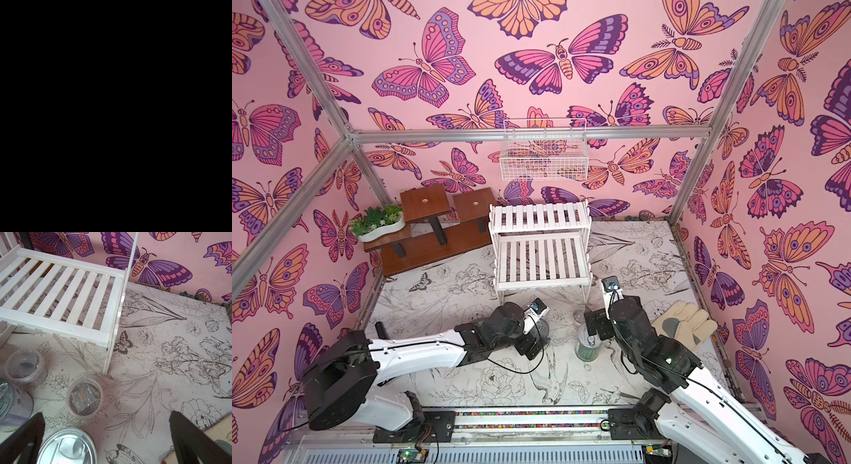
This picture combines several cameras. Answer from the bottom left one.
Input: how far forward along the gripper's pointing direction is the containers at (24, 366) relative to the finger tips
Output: About 15.4 centimetres.
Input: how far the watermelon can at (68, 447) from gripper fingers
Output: About 10.1 centimetres.
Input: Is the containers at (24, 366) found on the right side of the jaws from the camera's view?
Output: No.
